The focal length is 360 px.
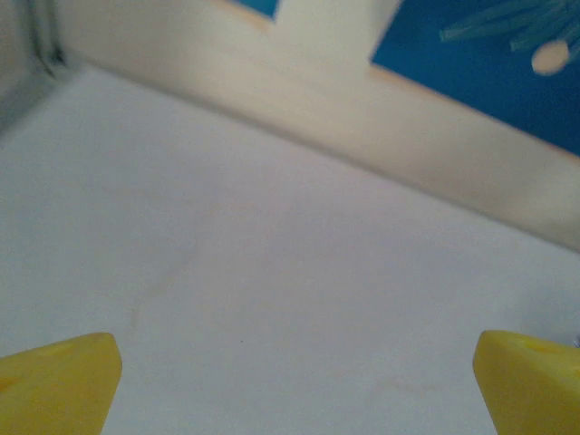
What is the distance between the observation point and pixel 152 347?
27.4 cm

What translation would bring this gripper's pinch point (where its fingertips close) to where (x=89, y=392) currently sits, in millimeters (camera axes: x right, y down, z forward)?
(-48, 6, -12)

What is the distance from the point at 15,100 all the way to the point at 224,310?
1.069 ft

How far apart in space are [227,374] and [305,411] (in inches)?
2.76

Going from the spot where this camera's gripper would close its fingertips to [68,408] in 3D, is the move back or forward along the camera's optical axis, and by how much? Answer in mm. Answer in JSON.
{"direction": "back", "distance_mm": 19}

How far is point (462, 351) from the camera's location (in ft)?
1.242

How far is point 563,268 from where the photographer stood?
54.7cm

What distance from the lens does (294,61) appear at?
1.478 feet

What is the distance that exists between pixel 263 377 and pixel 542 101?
46.9 cm

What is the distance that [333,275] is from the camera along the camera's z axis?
0.381 metres

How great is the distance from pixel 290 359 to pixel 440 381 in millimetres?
157

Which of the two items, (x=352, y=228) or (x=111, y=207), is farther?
(x=352, y=228)

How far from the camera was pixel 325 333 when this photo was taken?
336mm

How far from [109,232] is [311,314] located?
20.2cm

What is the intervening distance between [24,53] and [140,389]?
1.437 ft

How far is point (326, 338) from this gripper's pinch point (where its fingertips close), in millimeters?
253

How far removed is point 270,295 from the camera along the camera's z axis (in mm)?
339

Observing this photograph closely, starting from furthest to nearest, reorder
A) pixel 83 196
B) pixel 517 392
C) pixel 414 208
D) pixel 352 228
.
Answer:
pixel 414 208 > pixel 352 228 > pixel 83 196 > pixel 517 392

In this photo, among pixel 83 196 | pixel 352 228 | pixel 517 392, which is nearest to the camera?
pixel 517 392

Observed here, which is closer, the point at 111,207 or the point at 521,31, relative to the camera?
the point at 111,207

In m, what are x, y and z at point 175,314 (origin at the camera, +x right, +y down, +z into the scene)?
(-0.096, 0.081, 0.297)

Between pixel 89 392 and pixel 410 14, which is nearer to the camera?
pixel 89 392

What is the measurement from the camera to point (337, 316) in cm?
35.1

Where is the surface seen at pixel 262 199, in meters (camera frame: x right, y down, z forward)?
(-0.033, -0.020, 0.416)

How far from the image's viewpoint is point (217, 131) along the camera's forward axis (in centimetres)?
46.4

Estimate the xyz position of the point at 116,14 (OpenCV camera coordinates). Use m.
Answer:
(-0.216, -0.250, 0.437)

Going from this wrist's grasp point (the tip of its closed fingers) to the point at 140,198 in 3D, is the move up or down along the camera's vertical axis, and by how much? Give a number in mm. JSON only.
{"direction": "up", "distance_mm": 54}
